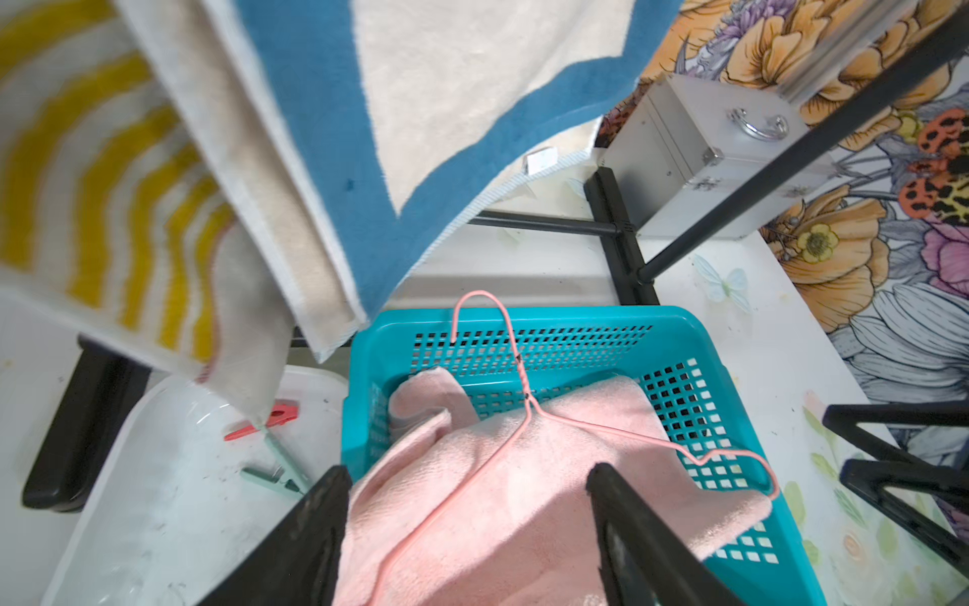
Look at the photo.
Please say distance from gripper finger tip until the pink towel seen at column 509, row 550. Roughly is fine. approx. 20 centimeters
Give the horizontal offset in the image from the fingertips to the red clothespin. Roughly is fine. left 17 centimeters
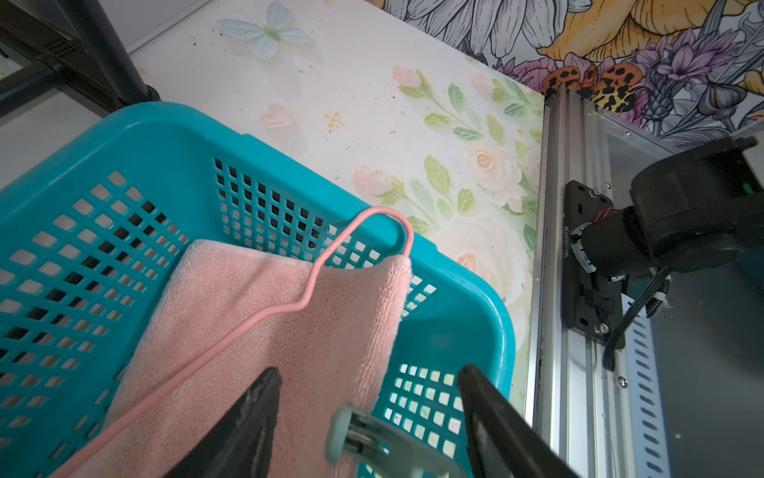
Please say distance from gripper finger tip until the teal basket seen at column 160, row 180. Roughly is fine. approx. 18 centimeters
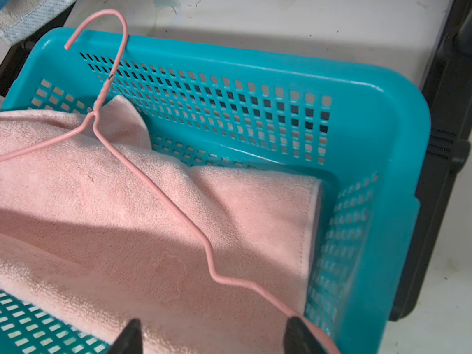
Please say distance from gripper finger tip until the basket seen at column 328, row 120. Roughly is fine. approx. 15 centimeters
